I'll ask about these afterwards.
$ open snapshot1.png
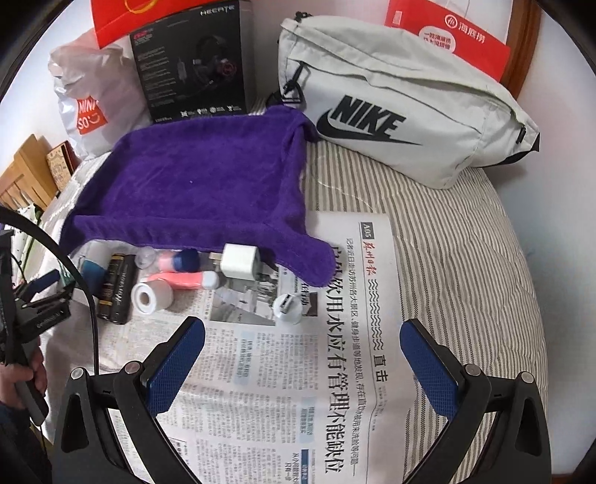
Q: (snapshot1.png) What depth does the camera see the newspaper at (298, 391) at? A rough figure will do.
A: Around 153 millimetres
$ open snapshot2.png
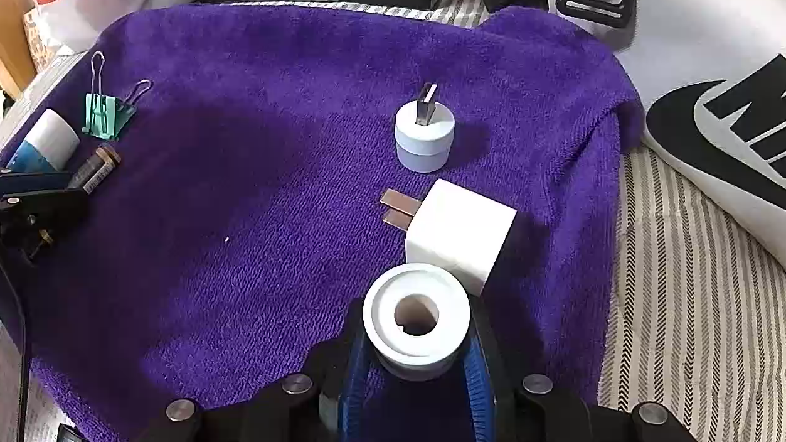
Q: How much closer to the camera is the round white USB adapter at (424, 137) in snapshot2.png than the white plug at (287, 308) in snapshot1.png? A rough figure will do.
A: 36 millimetres
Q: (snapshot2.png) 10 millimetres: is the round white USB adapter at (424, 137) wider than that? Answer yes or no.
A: Yes
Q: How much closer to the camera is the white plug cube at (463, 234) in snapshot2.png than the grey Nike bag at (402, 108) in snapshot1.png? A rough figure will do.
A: 99 millimetres
